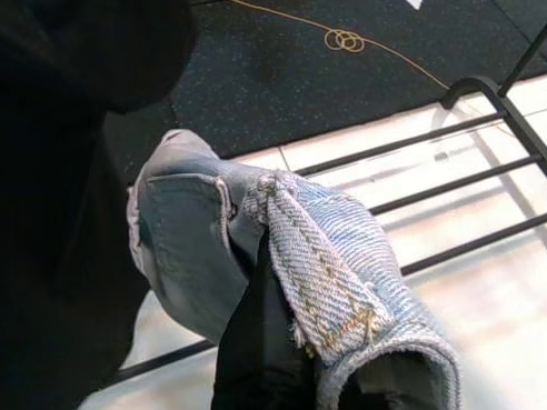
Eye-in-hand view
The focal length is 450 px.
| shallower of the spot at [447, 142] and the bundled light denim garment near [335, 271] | bundled light denim garment near [335, 271] |
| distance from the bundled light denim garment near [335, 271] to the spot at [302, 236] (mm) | 10 |
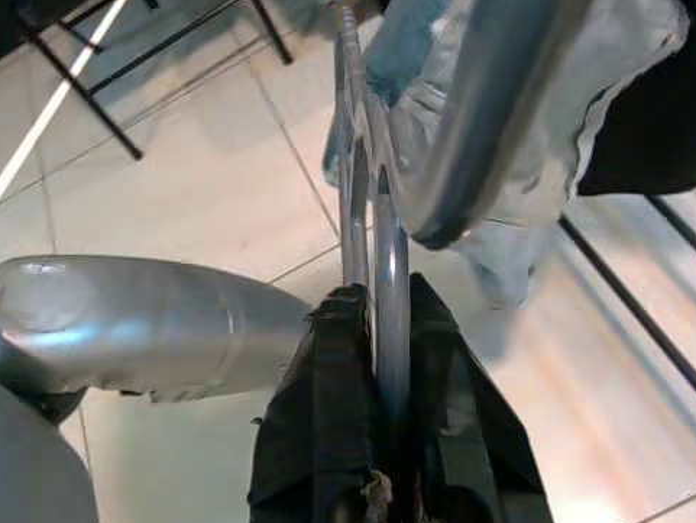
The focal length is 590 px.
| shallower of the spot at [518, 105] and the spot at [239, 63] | spot at [518, 105] |
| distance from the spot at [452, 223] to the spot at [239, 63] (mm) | 1393 |
